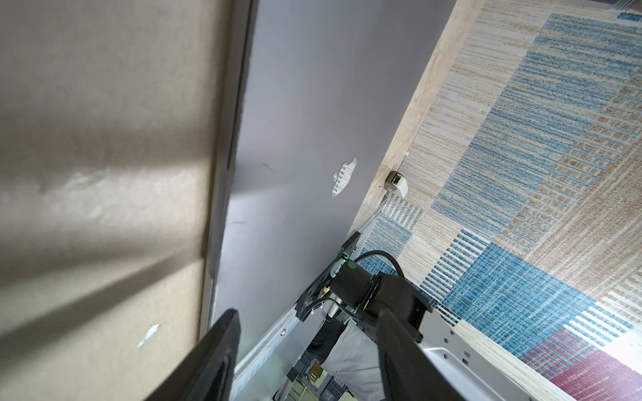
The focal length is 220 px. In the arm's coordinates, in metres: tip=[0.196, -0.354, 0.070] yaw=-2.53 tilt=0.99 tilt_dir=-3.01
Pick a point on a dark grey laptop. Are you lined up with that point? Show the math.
Dark grey laptop: pixel (295, 139)
Spot straight below the gripper: (237, 257)
Gap right in the picture ≈ 0.046 m
Gap up in the picture ≈ 0.042 m
Picture right, in the arm's axes = (cos(yaw), sin(yaw)) = (cos(-2.53), sin(-2.53)) = (-0.819, -0.574)
Picture up, in the arm's axes = (-sin(yaw), cos(yaw)) = (0.574, -0.819)
Move = gap right * picture right + gap up * picture up = 0.046 * (-0.819, -0.574) + 0.042 * (0.574, -0.819) = (-0.014, -0.061) m
New position = tip + move = (0.196, -0.354) + (-0.014, -0.061) = (0.182, -0.415) m
Distance to move = sqrt((-0.014)^2 + (-0.061)^2) = 0.063 m
Lined up (within 0.02 m)? 0.063 >= 0.02, so no
